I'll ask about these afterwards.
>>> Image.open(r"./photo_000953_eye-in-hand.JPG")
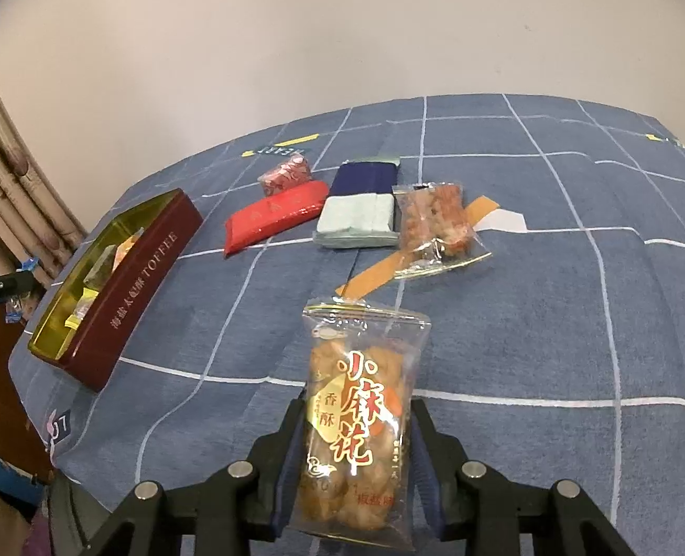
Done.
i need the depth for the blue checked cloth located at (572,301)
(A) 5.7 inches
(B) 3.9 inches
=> A
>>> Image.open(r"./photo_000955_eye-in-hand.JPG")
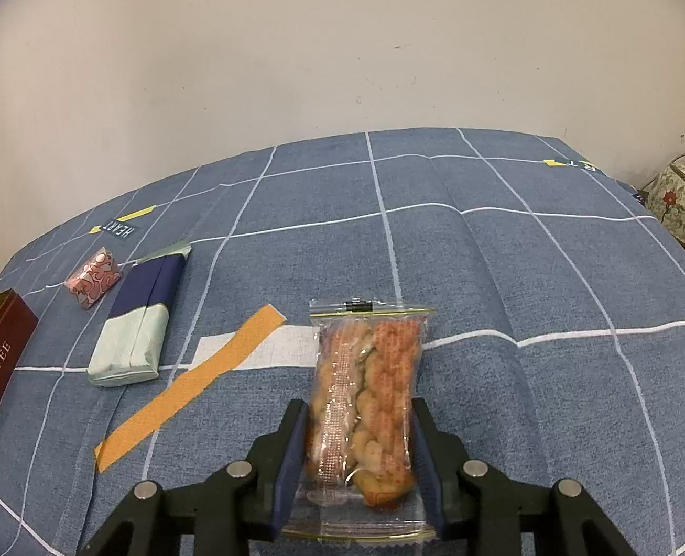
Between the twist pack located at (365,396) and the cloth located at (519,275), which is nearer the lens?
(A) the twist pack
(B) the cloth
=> A
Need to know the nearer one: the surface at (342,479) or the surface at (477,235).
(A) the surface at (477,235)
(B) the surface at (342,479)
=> B
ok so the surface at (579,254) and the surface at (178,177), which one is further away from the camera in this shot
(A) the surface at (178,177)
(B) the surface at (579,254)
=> A
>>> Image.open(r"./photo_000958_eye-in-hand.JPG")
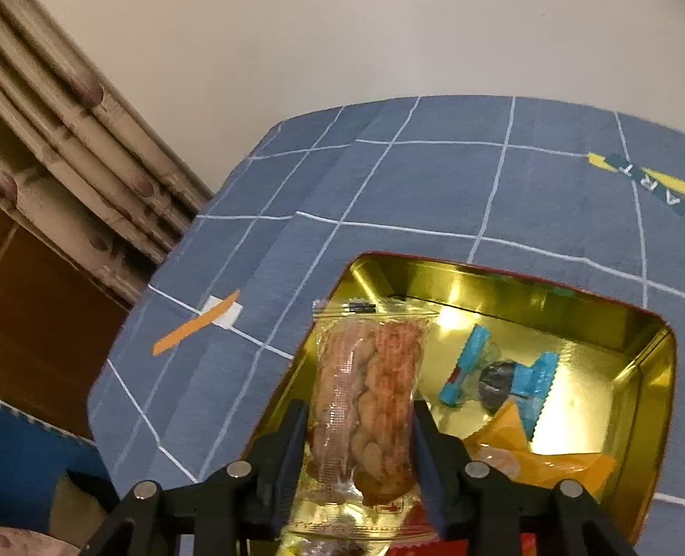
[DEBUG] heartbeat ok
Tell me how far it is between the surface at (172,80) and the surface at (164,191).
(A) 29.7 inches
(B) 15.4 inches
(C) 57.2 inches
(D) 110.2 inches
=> B
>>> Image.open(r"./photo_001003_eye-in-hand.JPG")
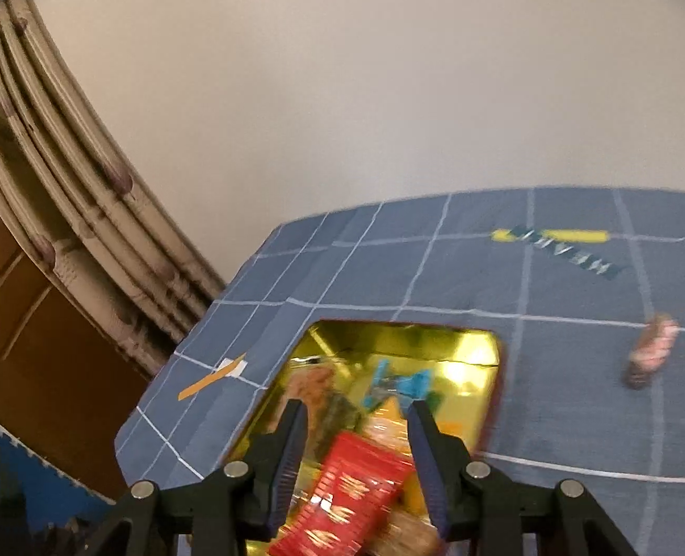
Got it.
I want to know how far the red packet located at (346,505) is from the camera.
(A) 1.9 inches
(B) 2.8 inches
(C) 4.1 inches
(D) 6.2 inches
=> D
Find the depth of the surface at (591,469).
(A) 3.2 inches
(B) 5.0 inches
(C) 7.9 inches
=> B
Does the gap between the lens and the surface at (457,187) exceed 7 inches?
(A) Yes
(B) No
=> A
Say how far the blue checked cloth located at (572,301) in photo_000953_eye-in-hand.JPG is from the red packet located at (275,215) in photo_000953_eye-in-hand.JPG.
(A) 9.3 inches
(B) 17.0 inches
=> A
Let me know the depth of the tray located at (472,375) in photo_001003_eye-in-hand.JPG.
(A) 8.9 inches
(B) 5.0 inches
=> A
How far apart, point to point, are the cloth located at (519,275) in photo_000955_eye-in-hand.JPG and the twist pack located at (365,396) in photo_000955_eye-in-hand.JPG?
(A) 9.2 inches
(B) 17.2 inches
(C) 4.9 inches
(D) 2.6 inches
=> C
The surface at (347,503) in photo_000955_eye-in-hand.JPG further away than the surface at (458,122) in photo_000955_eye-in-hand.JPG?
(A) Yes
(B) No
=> B
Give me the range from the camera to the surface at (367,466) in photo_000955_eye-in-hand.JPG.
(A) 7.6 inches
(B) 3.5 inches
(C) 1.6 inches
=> B
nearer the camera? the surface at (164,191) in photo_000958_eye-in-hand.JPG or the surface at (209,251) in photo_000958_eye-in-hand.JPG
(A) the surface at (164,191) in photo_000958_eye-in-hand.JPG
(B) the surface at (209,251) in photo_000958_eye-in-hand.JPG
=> B
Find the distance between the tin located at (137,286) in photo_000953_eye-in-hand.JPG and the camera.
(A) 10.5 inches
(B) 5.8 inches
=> A
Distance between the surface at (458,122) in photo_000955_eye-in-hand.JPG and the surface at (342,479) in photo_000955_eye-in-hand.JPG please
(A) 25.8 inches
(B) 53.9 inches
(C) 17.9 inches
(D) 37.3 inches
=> C
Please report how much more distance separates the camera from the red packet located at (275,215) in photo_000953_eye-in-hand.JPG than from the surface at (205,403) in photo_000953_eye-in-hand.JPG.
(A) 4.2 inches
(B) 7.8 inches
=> A
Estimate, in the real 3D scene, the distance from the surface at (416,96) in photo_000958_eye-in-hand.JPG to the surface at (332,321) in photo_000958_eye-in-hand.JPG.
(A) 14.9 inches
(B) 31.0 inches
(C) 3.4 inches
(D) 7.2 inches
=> A
